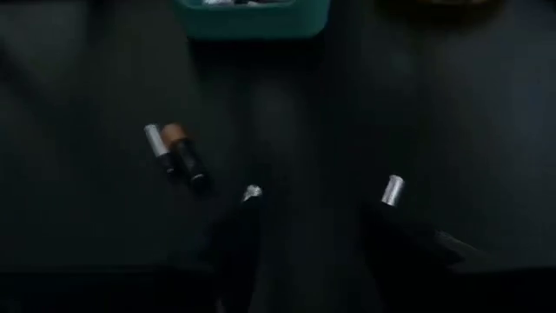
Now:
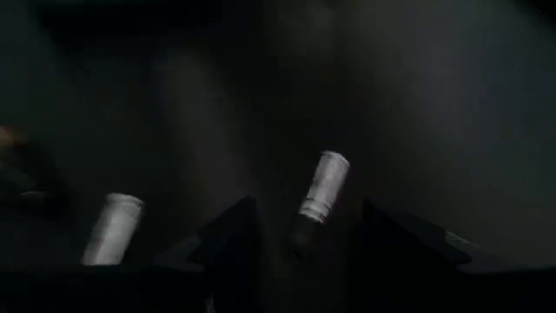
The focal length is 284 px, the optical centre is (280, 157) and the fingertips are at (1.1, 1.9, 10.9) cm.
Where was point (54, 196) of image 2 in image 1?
[206, 177]
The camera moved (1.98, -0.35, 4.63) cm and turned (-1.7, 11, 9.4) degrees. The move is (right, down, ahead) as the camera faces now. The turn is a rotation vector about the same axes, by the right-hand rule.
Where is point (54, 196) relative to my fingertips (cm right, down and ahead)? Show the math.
Match in image 1: (206, 177)
Lens distortion: small
With the camera's turn undone = (206, 177) rotated by (1.7, -11, -9.4) degrees = (148, 187)
Shift in x = 148 - 54 = 94 px
Pixels from centre = 148 - 280 = -132 px
Depth = (focal length * move right - pixels from centre * move ahead) / shift = (284 * 1.98 - (-132) * 4.63) / 94 = (562.32 - (-611.16)) / 94 = 1173.48 / 94 = 12.5 cm
Right of the camera: about -10.2 cm
Down from the camera: about 1.7 cm
From the fingertips = (right, down, depth) - fingertips = (-10.2, 1.7, 12.5) - (1.1, 1.9, 10.9) = (-11.3, -0.2, 1.6) cm
Between the fingers? no
